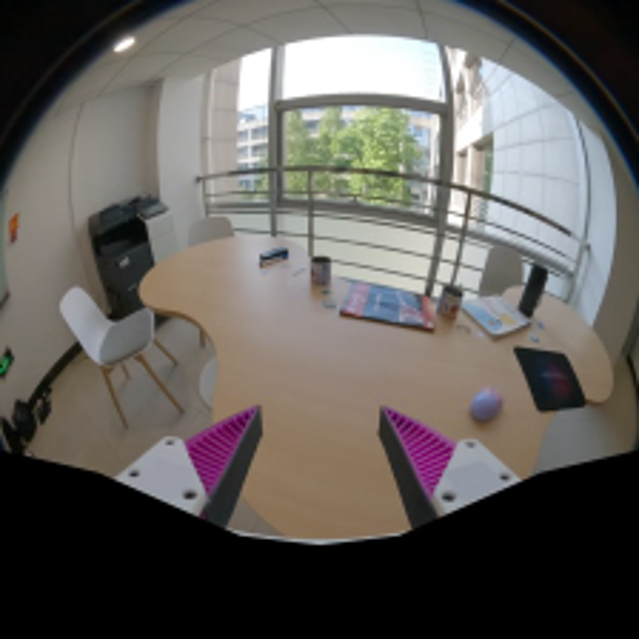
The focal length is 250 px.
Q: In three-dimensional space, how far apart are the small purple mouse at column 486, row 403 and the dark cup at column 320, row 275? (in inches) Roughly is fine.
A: I'd say 25 inches.
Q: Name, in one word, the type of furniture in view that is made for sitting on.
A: Chair
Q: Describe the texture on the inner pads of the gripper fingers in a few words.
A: Parallel raised ridges
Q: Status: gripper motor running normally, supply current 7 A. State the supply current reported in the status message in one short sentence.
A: The supply current is 7 A.
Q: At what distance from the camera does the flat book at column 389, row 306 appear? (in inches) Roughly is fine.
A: The flat book at column 389, row 306 sits about 29 inches away.
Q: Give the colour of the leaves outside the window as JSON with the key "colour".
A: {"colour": "green"}
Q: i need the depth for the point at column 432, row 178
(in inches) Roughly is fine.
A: The depth is 62 inches.
